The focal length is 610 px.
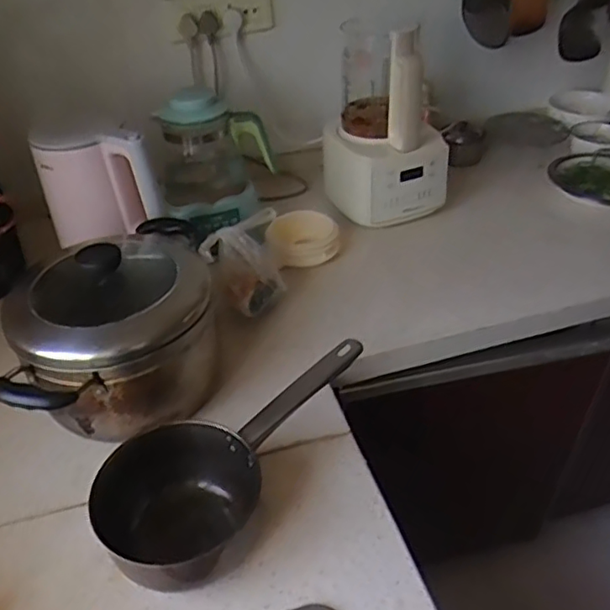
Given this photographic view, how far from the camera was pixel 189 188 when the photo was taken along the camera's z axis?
1.011 metres

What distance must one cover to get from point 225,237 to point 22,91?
0.648 meters

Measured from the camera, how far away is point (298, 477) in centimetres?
69.3

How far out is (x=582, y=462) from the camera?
1.269 metres

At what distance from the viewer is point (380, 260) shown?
98.1 cm

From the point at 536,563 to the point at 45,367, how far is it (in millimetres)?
1175

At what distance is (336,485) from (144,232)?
0.427 meters

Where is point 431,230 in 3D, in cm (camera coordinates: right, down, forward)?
(22.2, -13.1, 107.2)

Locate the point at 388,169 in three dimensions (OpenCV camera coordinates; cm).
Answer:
(13.4, -21.7, 97.5)

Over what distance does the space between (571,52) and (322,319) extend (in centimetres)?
90.2

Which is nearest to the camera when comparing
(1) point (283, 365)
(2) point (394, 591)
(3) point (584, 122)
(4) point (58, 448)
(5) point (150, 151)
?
(2) point (394, 591)

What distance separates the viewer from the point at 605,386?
3.755 feet

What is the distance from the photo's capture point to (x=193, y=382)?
0.743 m

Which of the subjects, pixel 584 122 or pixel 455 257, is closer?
pixel 455 257

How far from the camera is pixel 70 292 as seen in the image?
0.792 m

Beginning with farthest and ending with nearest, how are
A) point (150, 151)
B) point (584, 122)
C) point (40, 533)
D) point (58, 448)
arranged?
point (584, 122), point (150, 151), point (58, 448), point (40, 533)

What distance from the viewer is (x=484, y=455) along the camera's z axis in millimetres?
1266

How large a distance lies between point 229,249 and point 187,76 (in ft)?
1.387

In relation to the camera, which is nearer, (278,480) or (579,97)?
(278,480)

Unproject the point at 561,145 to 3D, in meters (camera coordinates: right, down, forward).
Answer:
(0.512, -0.318, 1.216)

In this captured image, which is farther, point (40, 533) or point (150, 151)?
point (150, 151)

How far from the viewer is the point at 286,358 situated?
2.808 feet

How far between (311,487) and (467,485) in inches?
28.58
